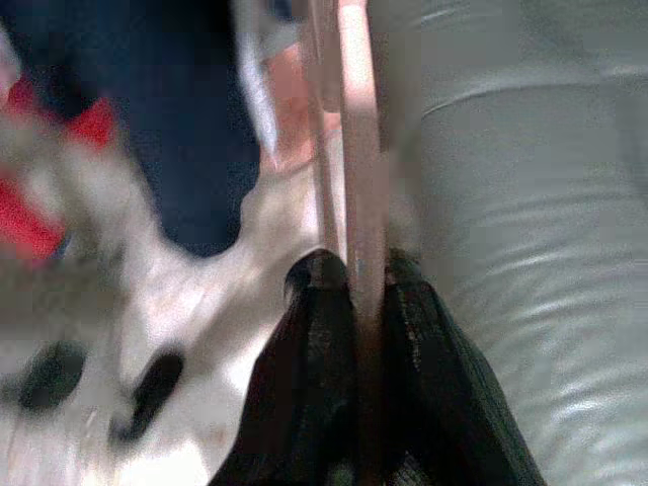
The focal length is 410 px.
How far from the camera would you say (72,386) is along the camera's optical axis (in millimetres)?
490

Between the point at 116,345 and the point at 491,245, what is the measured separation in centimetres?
72.1

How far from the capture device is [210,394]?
72.4 cm

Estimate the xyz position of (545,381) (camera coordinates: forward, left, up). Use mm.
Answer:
(340, -189, -122)

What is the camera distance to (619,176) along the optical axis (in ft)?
1.410

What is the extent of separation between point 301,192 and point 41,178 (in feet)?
2.231

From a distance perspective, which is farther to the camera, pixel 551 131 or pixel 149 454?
pixel 149 454

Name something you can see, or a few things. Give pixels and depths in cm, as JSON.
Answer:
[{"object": "bar", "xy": [358, 152], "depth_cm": 7.6}]

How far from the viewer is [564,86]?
48.7 cm

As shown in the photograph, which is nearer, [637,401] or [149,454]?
[637,401]

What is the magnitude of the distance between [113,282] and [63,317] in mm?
119

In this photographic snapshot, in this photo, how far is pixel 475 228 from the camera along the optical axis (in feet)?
1.353

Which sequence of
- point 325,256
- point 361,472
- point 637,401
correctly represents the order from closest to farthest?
point 361,472 < point 325,256 < point 637,401

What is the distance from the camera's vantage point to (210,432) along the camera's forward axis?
69.3 cm

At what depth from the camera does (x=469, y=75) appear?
492 millimetres

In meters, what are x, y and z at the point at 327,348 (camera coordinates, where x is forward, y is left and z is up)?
(0.061, -0.001, -0.017)

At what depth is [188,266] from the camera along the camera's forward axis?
2.815 ft

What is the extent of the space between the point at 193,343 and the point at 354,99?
30.45 inches
